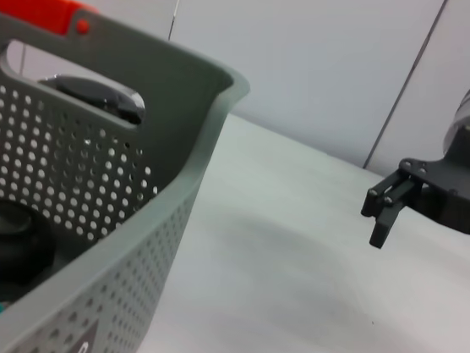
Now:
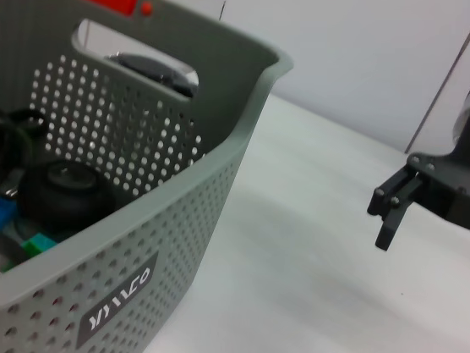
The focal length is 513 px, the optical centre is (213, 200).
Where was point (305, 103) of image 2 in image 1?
[261, 121]
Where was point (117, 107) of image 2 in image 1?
[55, 137]
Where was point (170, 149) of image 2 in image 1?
[116, 182]
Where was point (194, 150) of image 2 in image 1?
[144, 183]
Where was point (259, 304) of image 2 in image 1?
[224, 350]
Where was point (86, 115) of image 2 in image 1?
[19, 147]
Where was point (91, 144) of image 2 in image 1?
[26, 178]
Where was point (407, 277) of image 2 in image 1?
[378, 304]
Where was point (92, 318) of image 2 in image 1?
out of view
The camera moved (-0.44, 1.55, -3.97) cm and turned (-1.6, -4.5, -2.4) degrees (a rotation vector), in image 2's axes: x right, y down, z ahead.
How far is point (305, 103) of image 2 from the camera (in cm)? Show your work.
Match in image 1: (261, 121)
Lens distortion: small
Corrected for the turn = (261, 121) rotated by (1.6, 4.5, 2.4) degrees = (306, 108)
Parallax in y = 108 − 103 = 5 px, too small to triangulate
Depth by eye ≈ 89.8 cm
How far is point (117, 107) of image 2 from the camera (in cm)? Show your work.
Match in image 1: (55, 137)
Lens distortion: small
Corrected for the turn = (55, 137) rotated by (1.6, 4.5, 2.4) degrees = (101, 118)
Parallax in x = 101 − 117 = -16 px
Pixels from centre = 101 − 213 = -112 px
Depth = (focal length × move right − pixels from centre × move ahead) / parallax = (513 × (-0.44) − (-112) × (-3.97)) / (-16) = (-225.72 − 444.64) / (-16) = -670.36 / (-16) = 41.9 cm
